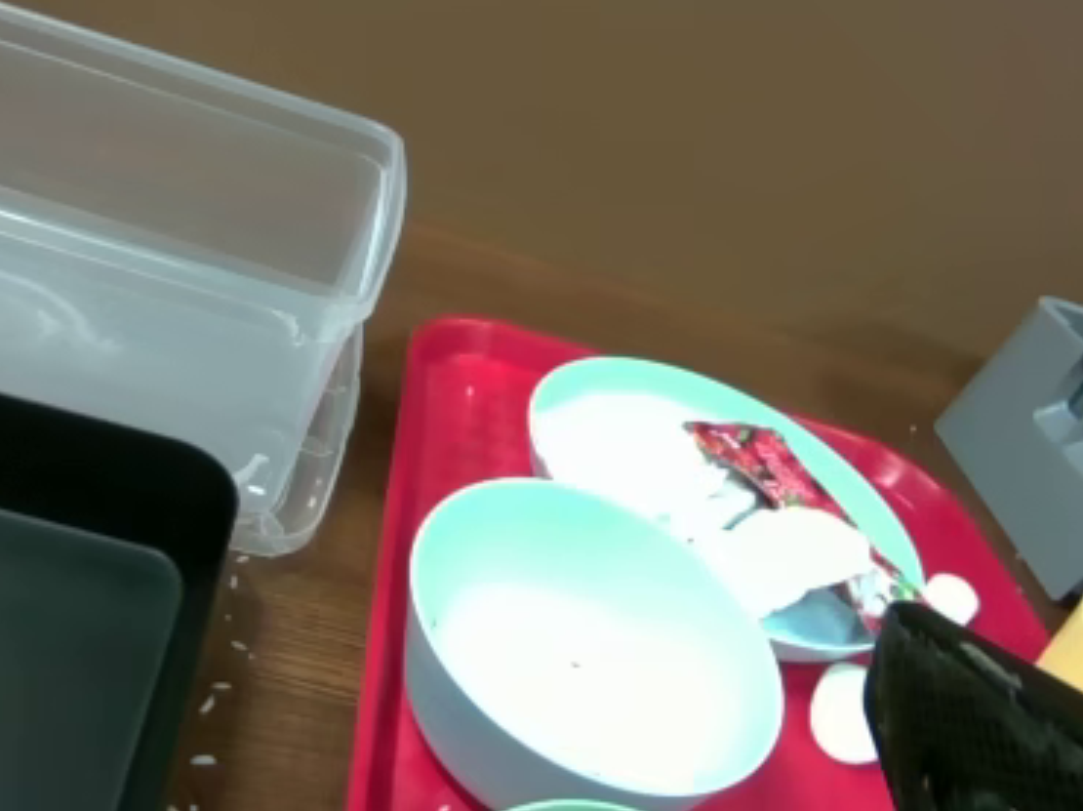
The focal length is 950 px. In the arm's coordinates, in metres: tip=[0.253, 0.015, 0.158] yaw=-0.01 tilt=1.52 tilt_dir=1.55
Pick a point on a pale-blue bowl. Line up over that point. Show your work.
Pale-blue bowl: at (589, 636)
Where the gripper would land: below the image
Error right in the image ≈ 0.118 m
Error up in the image ≈ 0.176 m
Image right, in the arm's axes = (cos(yaw), sin(yaw)) = (cos(-0.01), sin(-0.01)) = (1.000, -0.010)
Image up, in the arm's axes = (-sin(yaw), cos(yaw)) = (0.010, 1.000)
Move = error right * image right + error up * image up = 0.118 * (1.000, -0.010) + 0.176 * (0.010, 1.000) = (0.120, 0.175) m
New position = tip + move = (0.253, 0.015) + (0.120, 0.175) = (0.373, 0.190) m
Distance to move = sqrt(0.120^2 + 0.175^2) = 0.212 m
Lined up to begin with (within 0.02 m)? 0.212 >= 0.02, so no
